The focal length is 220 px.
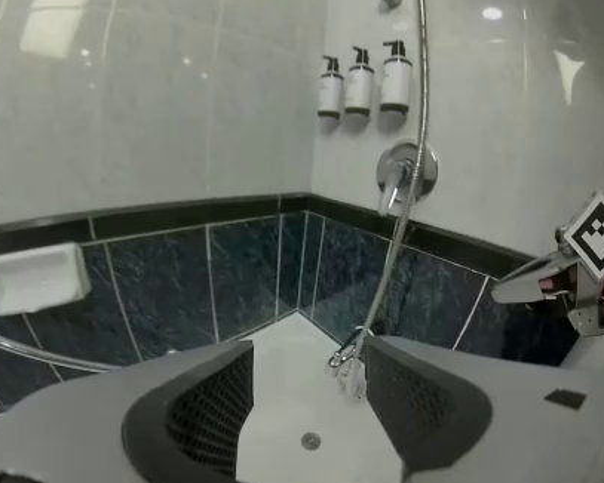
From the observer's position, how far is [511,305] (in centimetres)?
34.2

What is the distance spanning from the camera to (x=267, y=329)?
2.619 feet

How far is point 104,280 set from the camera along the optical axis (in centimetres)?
39.9

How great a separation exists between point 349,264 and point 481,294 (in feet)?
1.152

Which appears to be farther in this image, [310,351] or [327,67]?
[310,351]

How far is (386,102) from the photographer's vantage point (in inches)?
15.49

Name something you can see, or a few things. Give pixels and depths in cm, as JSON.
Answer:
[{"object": "shower hose", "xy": [423, 76], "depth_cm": 37.1}]

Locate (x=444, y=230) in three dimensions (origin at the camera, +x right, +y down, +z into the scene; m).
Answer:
(0.301, -0.021, 0.428)

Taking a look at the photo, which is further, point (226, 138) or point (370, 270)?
point (370, 270)

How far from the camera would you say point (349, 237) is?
0.632 metres

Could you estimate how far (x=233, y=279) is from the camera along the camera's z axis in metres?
0.636

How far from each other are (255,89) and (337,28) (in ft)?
1.091

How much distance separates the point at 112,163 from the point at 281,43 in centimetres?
50.1

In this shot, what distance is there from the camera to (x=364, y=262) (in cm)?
60.6

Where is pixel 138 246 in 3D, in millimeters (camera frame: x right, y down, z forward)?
(-356, 15, 432)

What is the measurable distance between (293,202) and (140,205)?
16.46 inches

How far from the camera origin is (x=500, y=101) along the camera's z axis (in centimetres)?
28.5

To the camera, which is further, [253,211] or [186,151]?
[253,211]
